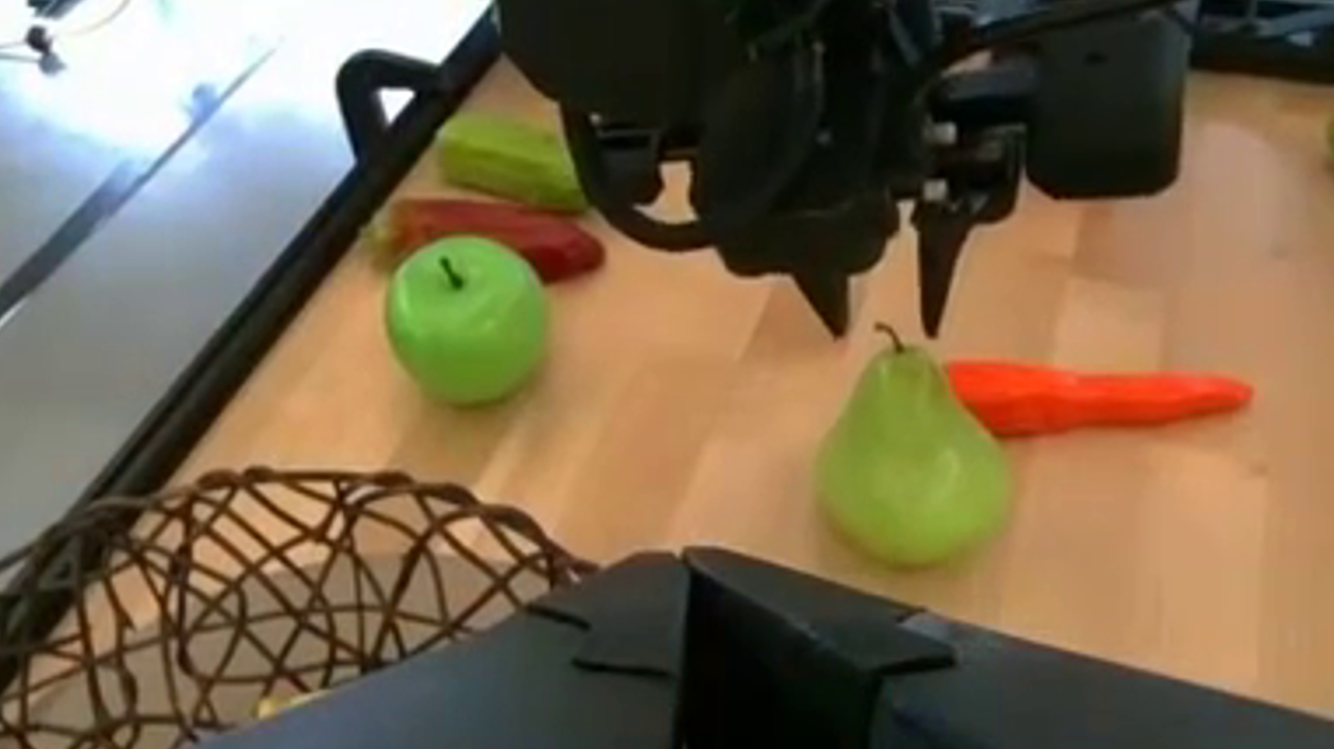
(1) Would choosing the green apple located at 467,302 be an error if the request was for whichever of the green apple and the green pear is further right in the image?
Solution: yes
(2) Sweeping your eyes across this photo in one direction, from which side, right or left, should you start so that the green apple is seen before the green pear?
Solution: left
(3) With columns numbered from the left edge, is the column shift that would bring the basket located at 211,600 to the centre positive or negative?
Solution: positive
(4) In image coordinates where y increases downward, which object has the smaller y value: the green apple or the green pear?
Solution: the green apple
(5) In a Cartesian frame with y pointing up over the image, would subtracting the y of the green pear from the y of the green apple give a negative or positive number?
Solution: positive
